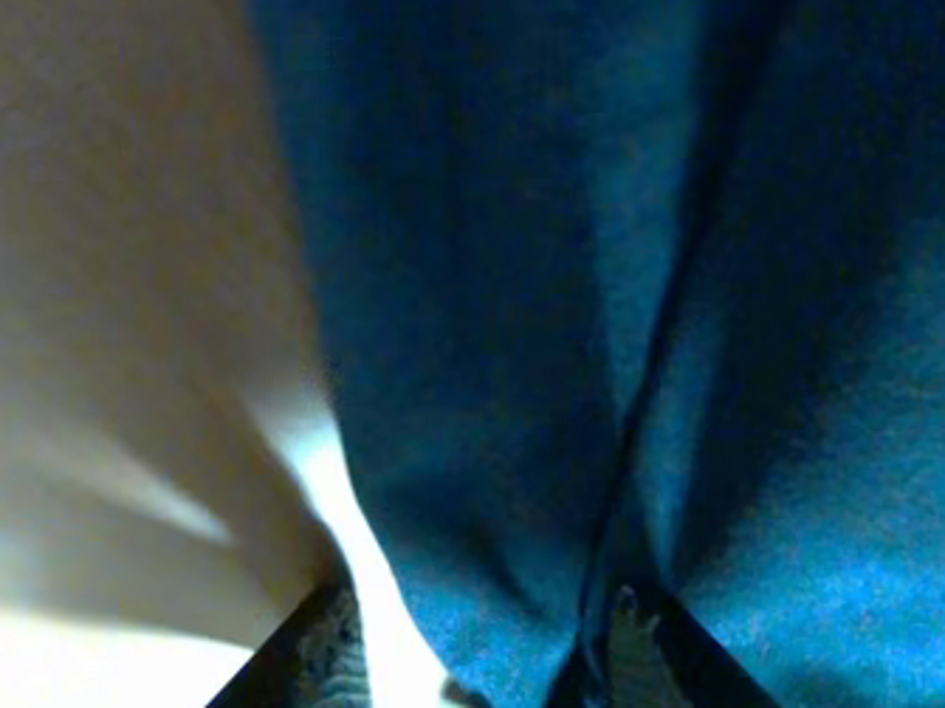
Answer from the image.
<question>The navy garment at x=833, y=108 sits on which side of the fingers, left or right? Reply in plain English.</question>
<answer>I'm going with right.</answer>
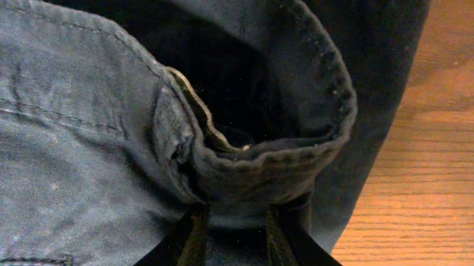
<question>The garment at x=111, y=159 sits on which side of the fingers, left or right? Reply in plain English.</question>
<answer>I'm going with left.</answer>
